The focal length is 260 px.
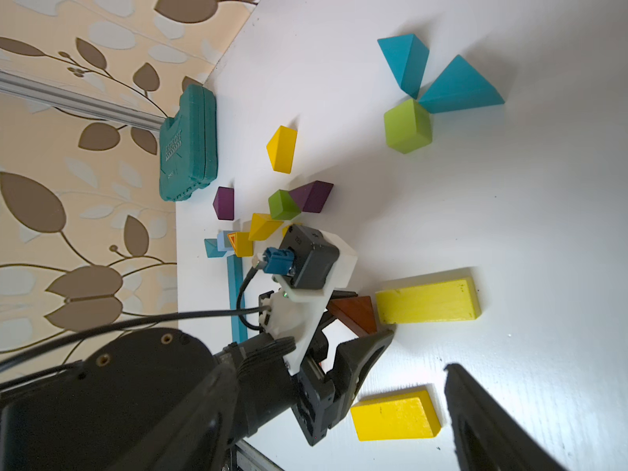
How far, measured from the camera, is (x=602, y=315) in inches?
5.81

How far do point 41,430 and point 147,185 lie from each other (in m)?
0.831

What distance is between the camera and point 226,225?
0.527 metres

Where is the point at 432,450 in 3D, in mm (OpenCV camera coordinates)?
(105, 176, 226)

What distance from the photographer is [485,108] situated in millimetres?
194

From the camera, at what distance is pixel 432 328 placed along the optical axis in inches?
8.91

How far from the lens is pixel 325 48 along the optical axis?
1.074ft

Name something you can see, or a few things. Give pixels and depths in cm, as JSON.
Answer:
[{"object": "brown wedge", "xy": [354, 312], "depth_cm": 25.9}, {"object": "green cube", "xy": [407, 125], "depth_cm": 21.4}]

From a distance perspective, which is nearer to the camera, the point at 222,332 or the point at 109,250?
the point at 222,332

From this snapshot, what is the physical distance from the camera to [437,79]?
195mm

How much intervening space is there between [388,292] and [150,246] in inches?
30.95

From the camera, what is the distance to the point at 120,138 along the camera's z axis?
0.795 m

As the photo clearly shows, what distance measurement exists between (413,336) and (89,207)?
85.1cm

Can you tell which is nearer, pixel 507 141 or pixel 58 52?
pixel 507 141

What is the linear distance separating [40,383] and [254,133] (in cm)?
39.3

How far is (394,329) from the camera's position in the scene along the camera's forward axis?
254mm

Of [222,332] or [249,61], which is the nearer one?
[249,61]

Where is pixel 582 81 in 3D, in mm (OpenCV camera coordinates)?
(172, -92, 153)
